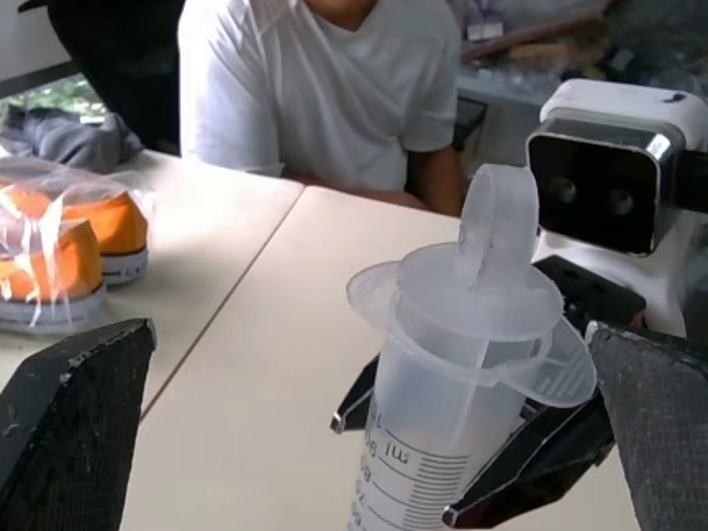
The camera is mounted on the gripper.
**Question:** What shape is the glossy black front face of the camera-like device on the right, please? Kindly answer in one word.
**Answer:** Square

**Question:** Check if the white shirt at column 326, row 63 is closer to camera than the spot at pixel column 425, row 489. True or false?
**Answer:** False

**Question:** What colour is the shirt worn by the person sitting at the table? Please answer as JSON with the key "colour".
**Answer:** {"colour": "white"}

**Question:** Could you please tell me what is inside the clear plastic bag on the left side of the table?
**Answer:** A pair of orange shoes

